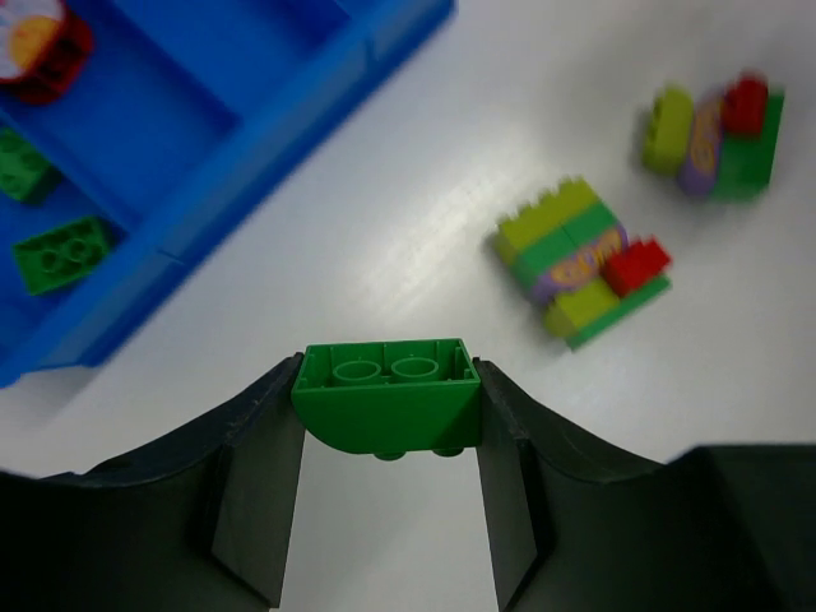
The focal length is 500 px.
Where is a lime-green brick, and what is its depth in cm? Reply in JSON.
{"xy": [672, 114], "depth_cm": 31.8}
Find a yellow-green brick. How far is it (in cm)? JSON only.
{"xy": [537, 219], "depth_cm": 30.3}
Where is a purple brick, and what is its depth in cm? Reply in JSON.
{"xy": [698, 172], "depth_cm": 30.9}
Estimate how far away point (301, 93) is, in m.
0.240
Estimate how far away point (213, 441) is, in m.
0.085
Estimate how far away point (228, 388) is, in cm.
30.8
